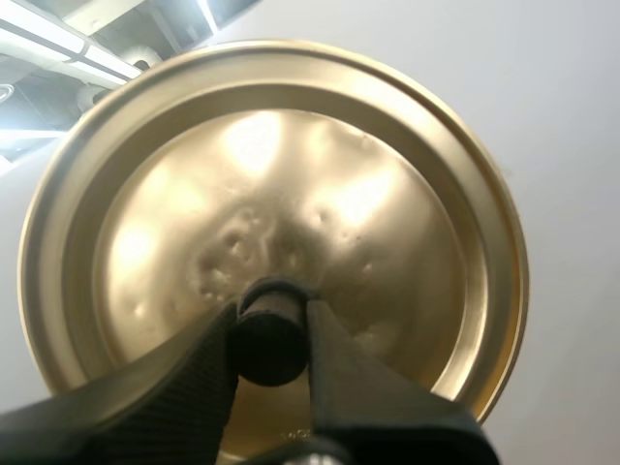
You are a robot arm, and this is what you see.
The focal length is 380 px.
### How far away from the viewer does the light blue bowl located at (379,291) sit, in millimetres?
I'd need a view that shows the light blue bowl, and this one doesn't.

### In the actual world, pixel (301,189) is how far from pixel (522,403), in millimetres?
Estimated: 443mm.

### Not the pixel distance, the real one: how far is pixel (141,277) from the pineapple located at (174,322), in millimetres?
This image doesn't seem to have a pineapple in it.

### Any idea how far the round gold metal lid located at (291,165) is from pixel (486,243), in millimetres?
roughly 86mm

